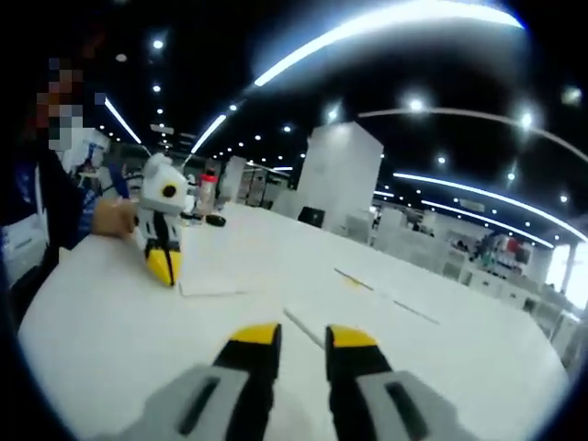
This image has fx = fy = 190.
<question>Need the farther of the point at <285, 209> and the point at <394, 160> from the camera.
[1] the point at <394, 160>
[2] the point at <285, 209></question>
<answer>1</answer>
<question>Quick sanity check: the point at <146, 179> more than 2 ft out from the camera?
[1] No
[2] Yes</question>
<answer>1</answer>
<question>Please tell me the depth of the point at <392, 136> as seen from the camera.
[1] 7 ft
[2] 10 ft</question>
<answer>2</answer>
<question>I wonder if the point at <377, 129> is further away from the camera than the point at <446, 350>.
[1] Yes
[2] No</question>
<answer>1</answer>
